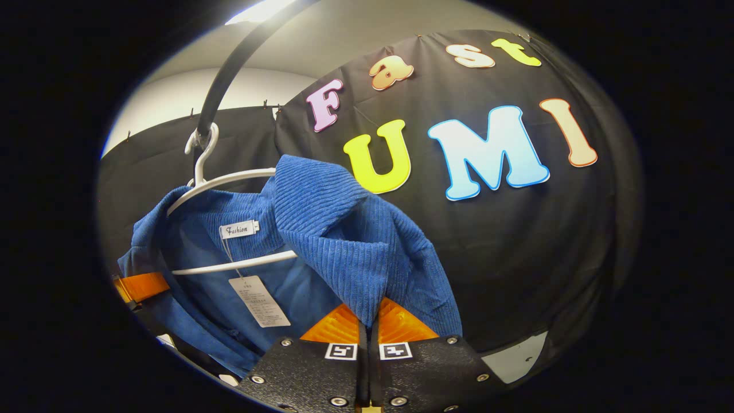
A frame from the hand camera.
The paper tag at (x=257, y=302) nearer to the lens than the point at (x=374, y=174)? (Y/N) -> Y.
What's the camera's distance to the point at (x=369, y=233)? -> Roughly 15.6 centimeters.
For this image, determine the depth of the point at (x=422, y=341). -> Roughly 6.4 centimeters.
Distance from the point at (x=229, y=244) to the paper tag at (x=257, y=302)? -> Roughly 8.3 centimeters.
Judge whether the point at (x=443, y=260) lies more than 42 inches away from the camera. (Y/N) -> N.
